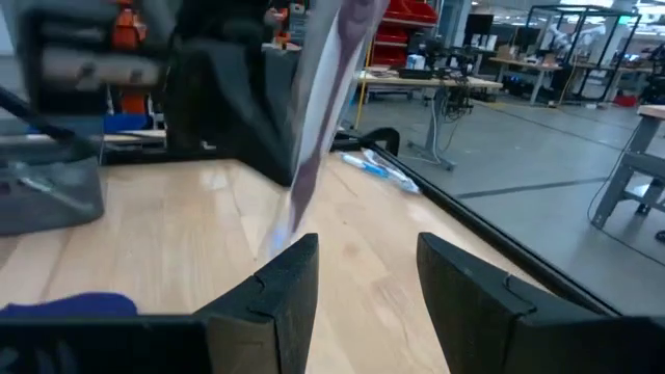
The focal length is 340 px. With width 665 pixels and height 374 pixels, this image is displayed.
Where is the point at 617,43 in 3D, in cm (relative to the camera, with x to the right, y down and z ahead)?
(394.8, -202.2, 463.6)

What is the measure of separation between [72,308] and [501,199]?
2587mm

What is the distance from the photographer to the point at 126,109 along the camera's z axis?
210.5 cm

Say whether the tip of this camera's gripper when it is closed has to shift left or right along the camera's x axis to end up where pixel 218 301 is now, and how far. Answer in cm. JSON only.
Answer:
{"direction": "left", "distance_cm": 3.3}

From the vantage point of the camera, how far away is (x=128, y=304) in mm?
293

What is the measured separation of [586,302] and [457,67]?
2.711m

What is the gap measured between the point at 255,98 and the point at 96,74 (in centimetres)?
7.1

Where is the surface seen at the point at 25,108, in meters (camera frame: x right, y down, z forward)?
(-0.440, -0.114, 0.475)

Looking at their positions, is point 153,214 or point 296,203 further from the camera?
point 153,214

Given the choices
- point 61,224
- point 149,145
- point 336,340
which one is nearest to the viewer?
point 336,340

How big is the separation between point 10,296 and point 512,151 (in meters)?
3.876

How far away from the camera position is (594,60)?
4.795 metres

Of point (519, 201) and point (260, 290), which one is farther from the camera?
point (519, 201)

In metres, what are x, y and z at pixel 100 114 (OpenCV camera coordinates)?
(-0.119, -0.037, 0.169)

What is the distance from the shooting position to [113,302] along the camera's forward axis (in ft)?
0.964

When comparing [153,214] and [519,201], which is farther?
[519,201]

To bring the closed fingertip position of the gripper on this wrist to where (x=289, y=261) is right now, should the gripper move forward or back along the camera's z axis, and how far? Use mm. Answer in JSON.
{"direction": "back", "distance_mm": 26}

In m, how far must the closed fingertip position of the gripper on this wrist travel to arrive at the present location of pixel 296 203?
0.060

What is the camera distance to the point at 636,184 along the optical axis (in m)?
2.304

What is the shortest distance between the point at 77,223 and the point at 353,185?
37.8cm

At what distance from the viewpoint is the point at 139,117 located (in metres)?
2.046

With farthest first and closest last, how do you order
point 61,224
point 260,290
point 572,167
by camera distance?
point 572,167, point 61,224, point 260,290

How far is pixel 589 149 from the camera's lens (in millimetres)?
3786

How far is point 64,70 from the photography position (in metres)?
0.144

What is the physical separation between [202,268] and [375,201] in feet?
0.892

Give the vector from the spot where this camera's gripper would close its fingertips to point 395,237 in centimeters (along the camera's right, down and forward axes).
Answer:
(6.8, 4.5, 32.5)

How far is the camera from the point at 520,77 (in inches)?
208.19
